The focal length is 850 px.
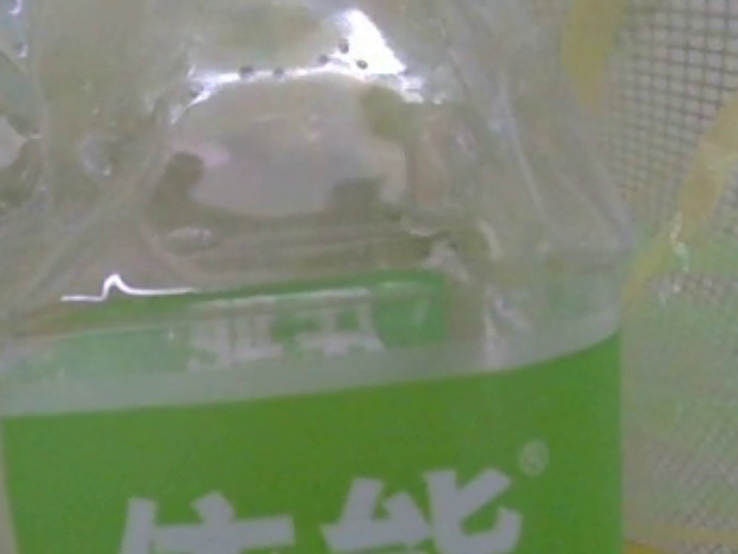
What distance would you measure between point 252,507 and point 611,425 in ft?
0.080

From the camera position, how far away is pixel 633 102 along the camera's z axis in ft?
0.484

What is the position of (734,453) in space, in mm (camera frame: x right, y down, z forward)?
(70, 34, 167)

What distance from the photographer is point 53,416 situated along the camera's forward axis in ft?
0.161

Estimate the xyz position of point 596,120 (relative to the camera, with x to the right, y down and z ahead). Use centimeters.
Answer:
(4.2, -2.9, 16.0)

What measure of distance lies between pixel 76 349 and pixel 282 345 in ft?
0.040

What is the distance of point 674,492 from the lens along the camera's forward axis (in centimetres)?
19.1

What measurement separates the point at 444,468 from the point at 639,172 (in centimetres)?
12.2

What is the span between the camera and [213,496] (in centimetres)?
4.9

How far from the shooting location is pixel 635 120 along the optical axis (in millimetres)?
150

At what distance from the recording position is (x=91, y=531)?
49 mm

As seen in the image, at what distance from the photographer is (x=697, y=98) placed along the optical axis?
0.134 m

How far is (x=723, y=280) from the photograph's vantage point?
6.18 inches

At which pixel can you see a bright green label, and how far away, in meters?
(310, 455), 0.049 meters
